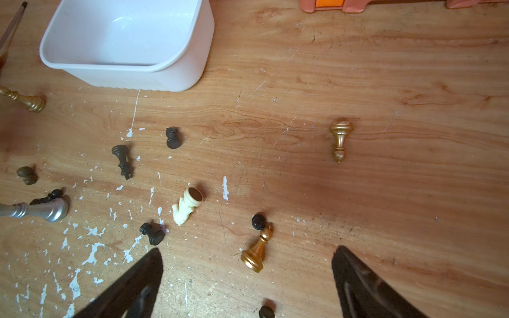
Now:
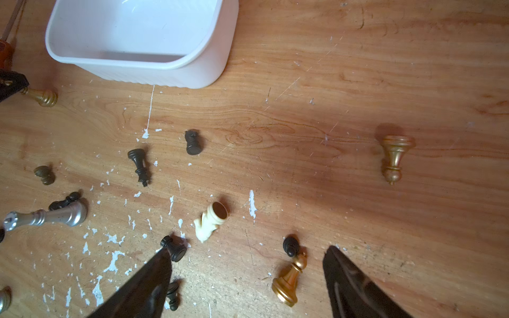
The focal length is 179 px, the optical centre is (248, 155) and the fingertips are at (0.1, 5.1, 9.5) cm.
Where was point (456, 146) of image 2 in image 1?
[387, 131]
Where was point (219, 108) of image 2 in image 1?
[197, 108]
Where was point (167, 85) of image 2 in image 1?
[151, 89]
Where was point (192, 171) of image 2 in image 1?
[171, 163]
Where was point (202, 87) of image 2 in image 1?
[182, 90]
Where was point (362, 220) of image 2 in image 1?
[317, 195]
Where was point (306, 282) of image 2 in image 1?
[272, 254]
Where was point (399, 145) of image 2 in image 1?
[342, 129]
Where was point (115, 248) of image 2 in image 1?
[95, 240]
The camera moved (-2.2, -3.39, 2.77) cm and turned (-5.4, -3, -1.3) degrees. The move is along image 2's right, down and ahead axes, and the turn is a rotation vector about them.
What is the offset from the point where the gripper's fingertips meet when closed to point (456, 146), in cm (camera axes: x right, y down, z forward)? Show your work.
In image 1: (387, 131)
Lens distortion: small
With the camera's turn undone = (387, 131) rotated by (5.4, 3, 1.3) degrees = (406, 116)
Parallax in x = 406 - 456 = -50 px
Pixels from centre = 406 - 248 = 158 px
Depth = (focal length * move right - pixels from centre * move ahead) / parallax = (179 * (-2.2) - 158 * 2.77) / (-50) = (-393.8 - 437.66) / (-50) = -831.46 / (-50) = 16.6 cm
Right of the camera = (x - centre x) * depth / focal length = (456 - 248) * 16.6 / 179 = 19.3 cm
Down from the camera = (y - centre y) * depth / focal length = (146 - 155) * 16.6 / 179 = -0.8 cm
From the fingertips = (right, down, depth) - fingertips = (19.3, -0.8, 16.6) - (0.1, 5.1, 9.5) = (19.2, -5.9, 7.1) cm
Between the fingers? no
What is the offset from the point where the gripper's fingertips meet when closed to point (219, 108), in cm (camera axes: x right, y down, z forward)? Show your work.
In image 1: (197, 108)
Lens distortion: small
With the camera's turn undone = (197, 108) rotated by (5.4, 3, 1.3) degrees = (207, 89)
Parallax in y = 89 - 108 = -19 px
Pixels from centre = 89 - 155 = -66 px
Depth = (focal length * move down - pixels from centre * move ahead) / parallax = (179 * (-3.39) - (-66) * 2.77) / (-19) = (-606.81 - (-182.82)) / (-19) = -423.99 / (-19) = 22.3 cm
Right of the camera ≈ -3.6 cm
Down from the camera ≈ -5.4 cm
From the fingertips = (right, down, depth) - fingertips = (-3.6, -5.4, 22.3) - (0.1, 5.1, 9.5) = (-3.7, -10.5, 12.8) cm
Between the fingers? no
